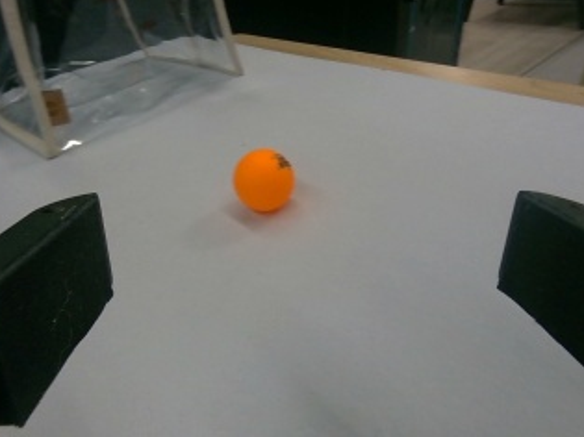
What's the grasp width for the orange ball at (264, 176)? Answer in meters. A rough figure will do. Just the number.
0.04
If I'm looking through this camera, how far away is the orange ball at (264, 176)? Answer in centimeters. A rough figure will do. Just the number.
25
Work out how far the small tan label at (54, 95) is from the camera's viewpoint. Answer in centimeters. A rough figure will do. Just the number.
36
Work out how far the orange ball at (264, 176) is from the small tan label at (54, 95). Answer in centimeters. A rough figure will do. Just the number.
24
